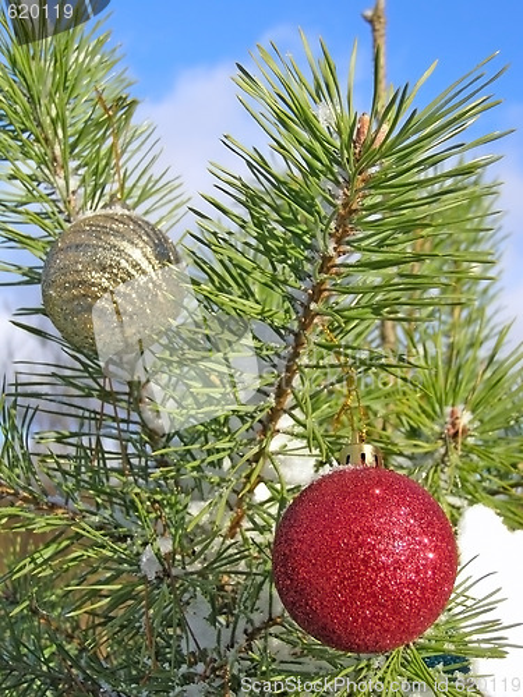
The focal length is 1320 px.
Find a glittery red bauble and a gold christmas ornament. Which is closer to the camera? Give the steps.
Glittery red bauble: at (364, 559), depth ≈ 43.1 cm
Gold christmas ornament: at (110, 282), depth ≈ 52.3 cm
Compare the depths: 43.1 < 52.3
Closer: glittery red bauble
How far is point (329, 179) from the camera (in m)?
0.473
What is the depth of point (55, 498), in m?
0.595
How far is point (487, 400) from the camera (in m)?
0.606
